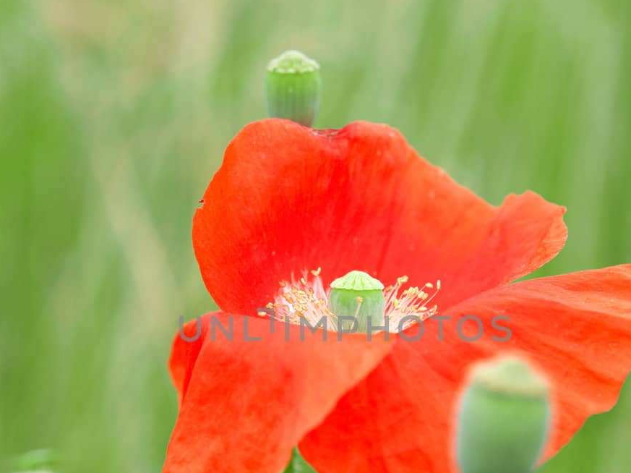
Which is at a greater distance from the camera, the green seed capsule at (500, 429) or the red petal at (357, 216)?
The red petal.
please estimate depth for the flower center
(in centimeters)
26.2 centimetres.
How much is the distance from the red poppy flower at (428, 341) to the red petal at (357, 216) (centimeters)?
3.9 centimetres.
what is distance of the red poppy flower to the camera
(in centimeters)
24.4 centimetres.
